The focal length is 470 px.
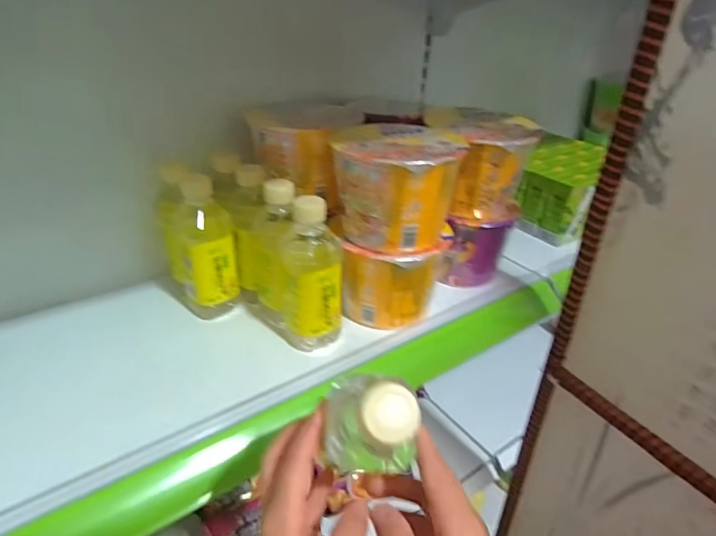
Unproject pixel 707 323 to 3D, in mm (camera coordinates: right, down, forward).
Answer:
(360, 58, 482)

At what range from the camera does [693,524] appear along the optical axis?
559 millimetres

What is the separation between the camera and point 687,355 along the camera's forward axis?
50.4cm

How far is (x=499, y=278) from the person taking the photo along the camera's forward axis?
26.38 inches

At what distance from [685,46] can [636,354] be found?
347 mm

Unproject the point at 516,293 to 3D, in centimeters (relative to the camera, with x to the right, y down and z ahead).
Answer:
(22.7, 3.7, 66.9)

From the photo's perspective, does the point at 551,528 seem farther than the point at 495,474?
No

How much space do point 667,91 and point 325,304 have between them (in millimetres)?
397

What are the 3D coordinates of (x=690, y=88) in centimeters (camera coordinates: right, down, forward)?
(31.0, -16.7, 43.6)

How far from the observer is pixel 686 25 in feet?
1.392

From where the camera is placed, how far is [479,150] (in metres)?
0.545

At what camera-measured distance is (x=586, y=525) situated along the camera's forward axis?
690mm

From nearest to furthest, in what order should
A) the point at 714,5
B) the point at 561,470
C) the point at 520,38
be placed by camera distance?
the point at 714,5, the point at 520,38, the point at 561,470

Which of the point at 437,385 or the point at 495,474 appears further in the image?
the point at 437,385

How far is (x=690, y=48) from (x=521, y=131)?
184 mm

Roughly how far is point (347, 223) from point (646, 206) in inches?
12.61

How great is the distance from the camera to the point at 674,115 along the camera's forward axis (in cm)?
45.3

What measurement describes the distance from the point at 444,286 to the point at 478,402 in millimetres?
378

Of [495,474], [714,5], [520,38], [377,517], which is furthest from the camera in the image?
[495,474]

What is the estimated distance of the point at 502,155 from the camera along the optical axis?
540 millimetres

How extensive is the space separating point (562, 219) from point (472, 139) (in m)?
0.291

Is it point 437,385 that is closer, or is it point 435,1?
point 435,1

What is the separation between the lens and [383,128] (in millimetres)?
553
